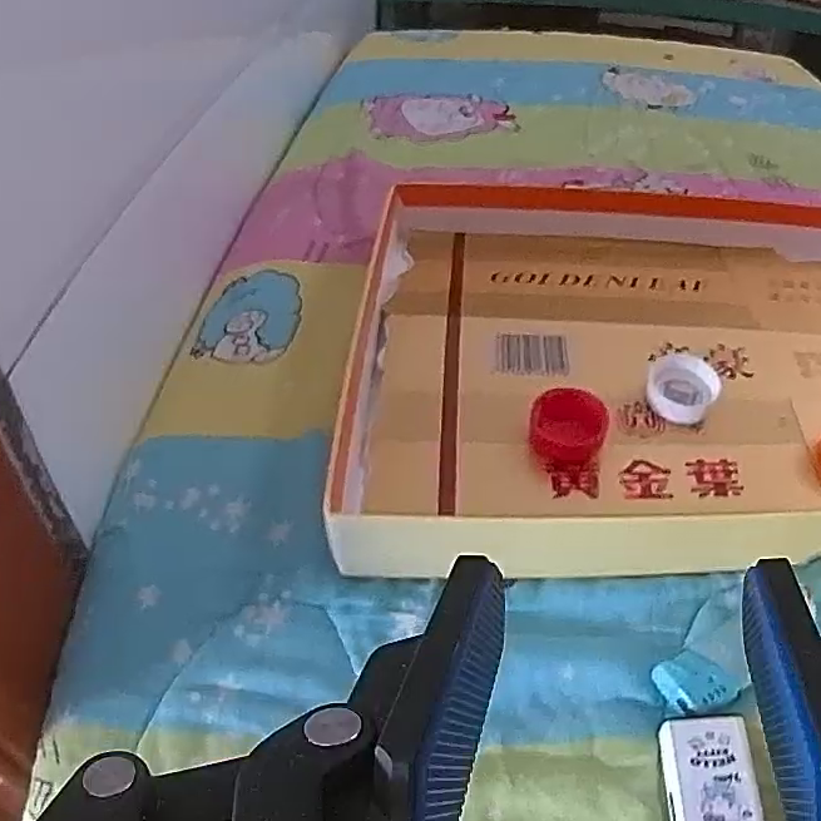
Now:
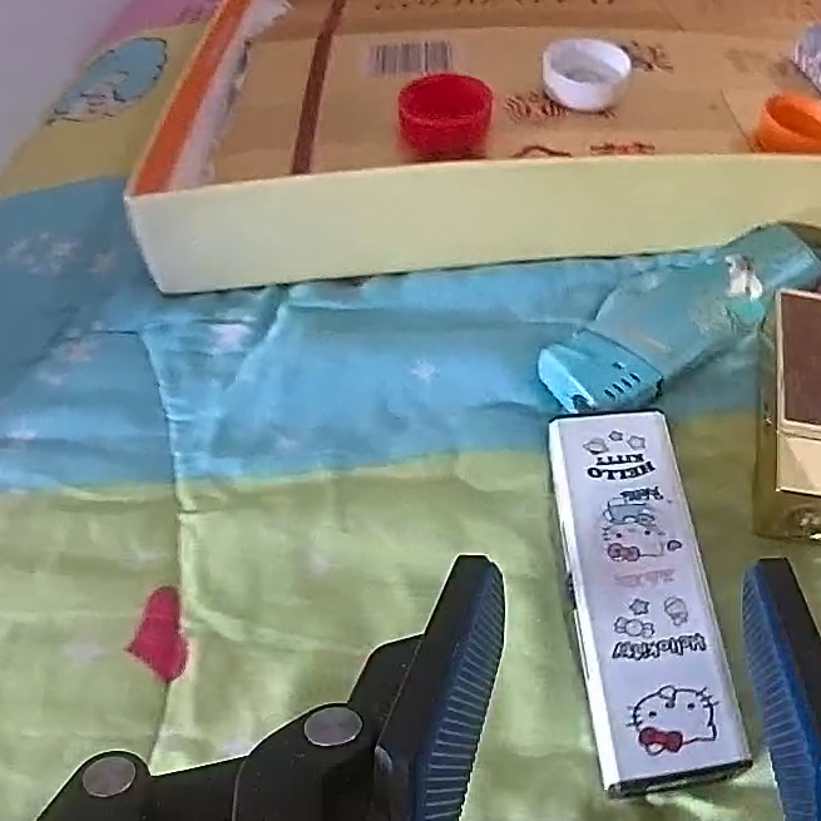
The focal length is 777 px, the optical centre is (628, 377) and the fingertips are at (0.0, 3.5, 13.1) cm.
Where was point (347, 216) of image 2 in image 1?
[505, 543]
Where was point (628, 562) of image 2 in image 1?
out of view
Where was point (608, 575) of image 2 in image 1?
out of view
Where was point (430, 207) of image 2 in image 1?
[571, 543]
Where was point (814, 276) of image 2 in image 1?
out of view
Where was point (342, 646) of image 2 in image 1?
out of view
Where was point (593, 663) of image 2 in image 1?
out of view
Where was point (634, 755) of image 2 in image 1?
out of view
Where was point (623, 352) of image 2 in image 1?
[715, 669]
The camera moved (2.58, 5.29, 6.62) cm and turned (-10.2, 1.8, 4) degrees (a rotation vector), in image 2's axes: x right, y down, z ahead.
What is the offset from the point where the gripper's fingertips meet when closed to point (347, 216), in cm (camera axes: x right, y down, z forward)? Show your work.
Same point in image 1: (505, 543)
Lens distortion: too large to triangulate
Depth ≈ 18.1 cm
Right of the camera ≈ -7.0 cm
Down from the camera ≈ -4.0 cm
Offset = (right, down, depth) − fingertips = (-7.0, -4.0, 18.1) − (0.0, 3.5, 13.1) = (-7.0, -7.5, 5.0) cm
If I closed now, would that point be between the fingertips? no
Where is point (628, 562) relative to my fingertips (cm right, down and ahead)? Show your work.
Same point in image 1: out of view, so can't triangulate
Depth ≈ 14.3 cm
Right of the camera = (x − centre x) × depth ÷ focal length = (628 − 628) × 14.3 ÷ 777 = 0.0 cm
Down from the camera = (y − centre y) × depth ÷ focal length = (562 − 377) × 14.3 ÷ 777 = 3.4 cm
Offset = (right, down, depth) − fingertips = (0.0, 3.4, 14.3) − (0.0, 3.5, 13.1) = (0.0, -0.1, 1.2) cm
If I closed now, would that point be between the fingertips? maybe
